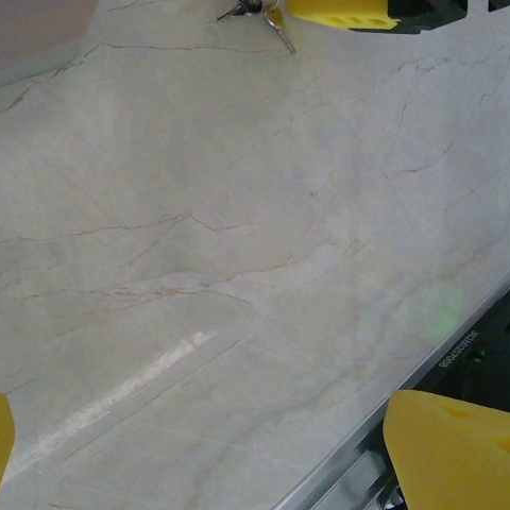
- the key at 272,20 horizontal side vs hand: right
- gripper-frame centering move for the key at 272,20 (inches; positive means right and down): 1.7, -3.5
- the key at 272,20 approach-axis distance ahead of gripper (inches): 7.5
